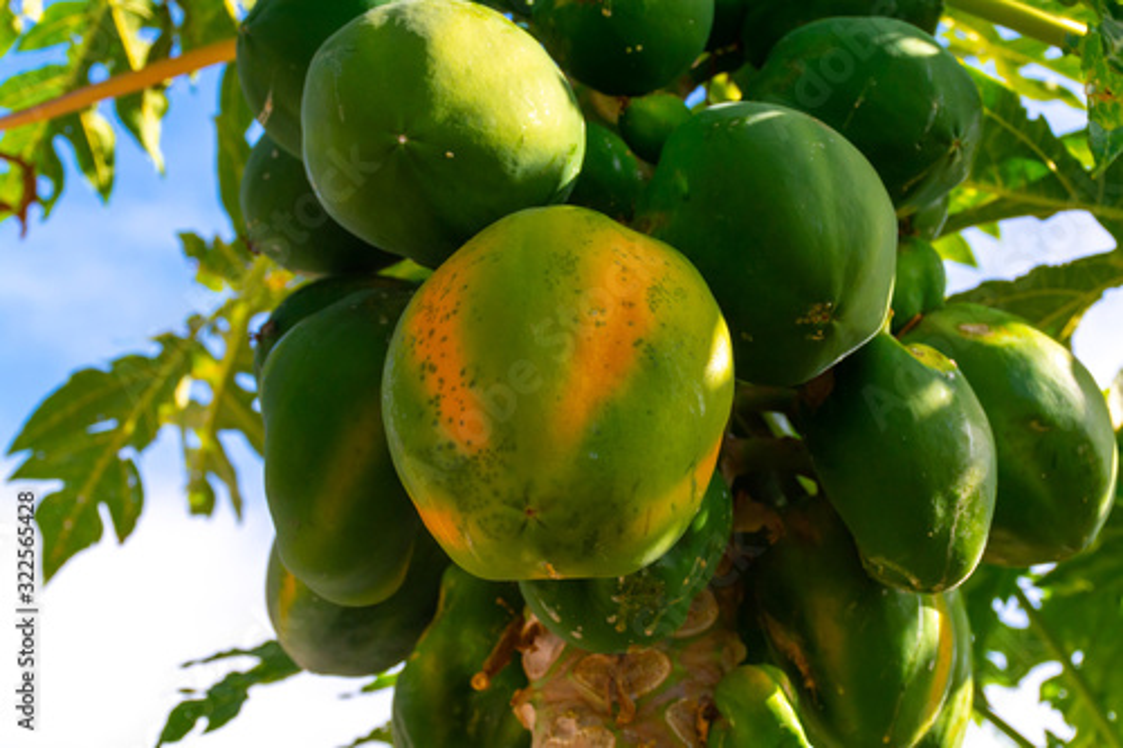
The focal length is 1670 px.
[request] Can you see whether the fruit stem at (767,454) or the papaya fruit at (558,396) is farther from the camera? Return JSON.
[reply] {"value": "fruit stem"}
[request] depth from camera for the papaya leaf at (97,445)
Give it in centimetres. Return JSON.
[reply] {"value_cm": 128.0}
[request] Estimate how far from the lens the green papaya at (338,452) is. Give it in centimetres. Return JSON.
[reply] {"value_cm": 72.8}
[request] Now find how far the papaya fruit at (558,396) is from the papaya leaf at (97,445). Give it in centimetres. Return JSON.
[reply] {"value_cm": 76.3}
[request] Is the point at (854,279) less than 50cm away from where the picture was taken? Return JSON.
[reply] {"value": false}
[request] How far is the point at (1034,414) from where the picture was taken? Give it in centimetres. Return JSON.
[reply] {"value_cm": 74.1}
